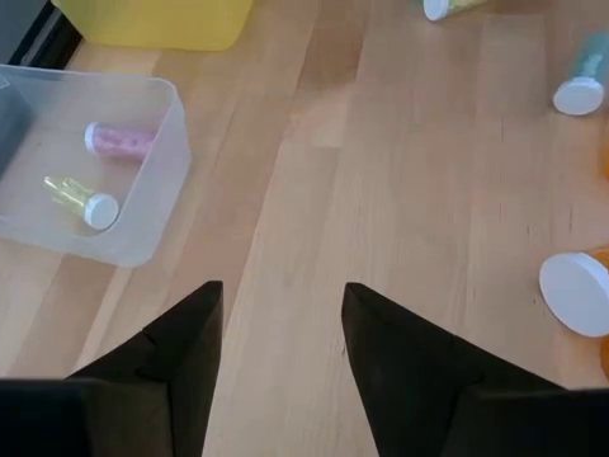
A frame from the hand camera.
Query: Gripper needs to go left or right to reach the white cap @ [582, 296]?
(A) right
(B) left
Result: A
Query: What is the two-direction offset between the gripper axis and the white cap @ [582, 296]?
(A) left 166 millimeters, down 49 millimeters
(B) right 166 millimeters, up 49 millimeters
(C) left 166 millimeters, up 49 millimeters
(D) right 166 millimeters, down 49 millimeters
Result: D
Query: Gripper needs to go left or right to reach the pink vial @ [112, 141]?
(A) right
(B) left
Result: B
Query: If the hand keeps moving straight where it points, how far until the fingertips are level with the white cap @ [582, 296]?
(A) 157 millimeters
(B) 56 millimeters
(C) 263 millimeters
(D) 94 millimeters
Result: D
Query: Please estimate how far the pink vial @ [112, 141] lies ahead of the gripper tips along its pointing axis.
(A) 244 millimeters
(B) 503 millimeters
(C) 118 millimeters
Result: A
